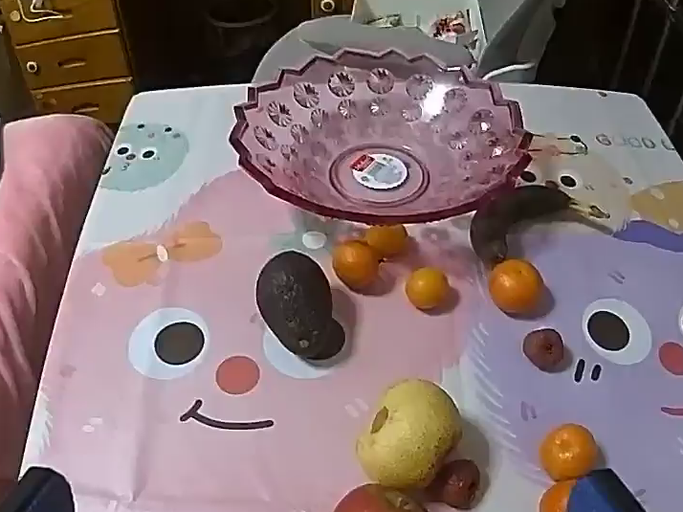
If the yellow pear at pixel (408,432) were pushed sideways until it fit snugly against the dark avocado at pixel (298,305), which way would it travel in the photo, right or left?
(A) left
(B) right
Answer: A
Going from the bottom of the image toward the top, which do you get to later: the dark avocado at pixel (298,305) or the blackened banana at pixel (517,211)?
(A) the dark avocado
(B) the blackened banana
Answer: B
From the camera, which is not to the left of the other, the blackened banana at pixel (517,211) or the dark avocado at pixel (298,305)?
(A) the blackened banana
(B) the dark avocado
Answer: A
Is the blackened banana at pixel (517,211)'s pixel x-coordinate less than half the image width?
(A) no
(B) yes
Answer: A
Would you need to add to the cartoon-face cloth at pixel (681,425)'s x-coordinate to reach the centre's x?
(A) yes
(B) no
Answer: B
